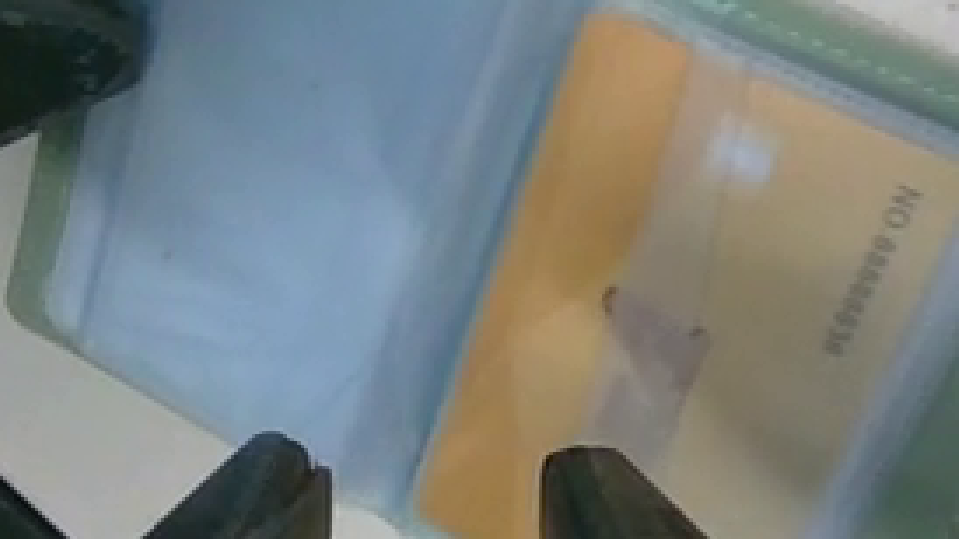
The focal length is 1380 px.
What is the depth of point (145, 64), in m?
0.218
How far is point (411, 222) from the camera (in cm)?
20.6
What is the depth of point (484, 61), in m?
0.194
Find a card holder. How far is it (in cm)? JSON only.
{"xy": [474, 180], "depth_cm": 20.0}
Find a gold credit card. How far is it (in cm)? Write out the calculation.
Location: (715, 267)
Edges: (498, 262), (866, 414)
Apparent size = sqrt((866 - 498)^2 + (414 - 262)^2) = 398 px
Actual size ≈ 5.6 cm
Depth = focal length * actual size / apparent size = 1380 * 5.6 / 398 = 19.4 cm
